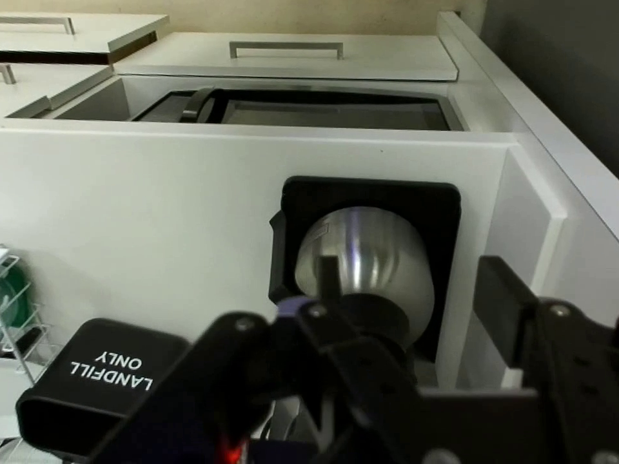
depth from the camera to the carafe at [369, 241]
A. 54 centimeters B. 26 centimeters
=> A
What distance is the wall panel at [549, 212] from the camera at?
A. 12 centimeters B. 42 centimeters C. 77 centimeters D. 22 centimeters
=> B
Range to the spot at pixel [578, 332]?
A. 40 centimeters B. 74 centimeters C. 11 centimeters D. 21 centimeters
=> C
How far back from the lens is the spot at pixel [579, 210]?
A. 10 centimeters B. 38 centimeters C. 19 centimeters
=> B
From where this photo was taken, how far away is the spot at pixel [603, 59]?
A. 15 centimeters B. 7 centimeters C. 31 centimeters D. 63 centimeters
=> D
